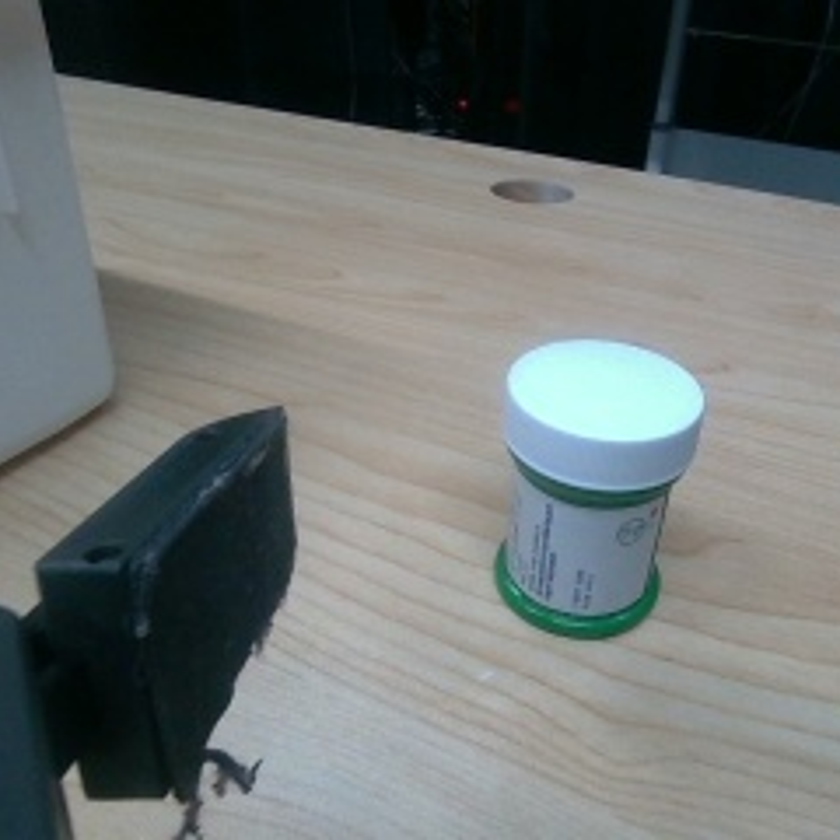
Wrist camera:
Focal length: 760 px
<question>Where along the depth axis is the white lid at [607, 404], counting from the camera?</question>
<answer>Looks like 15.1 cm.</answer>
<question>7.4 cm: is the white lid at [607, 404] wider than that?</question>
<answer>No</answer>
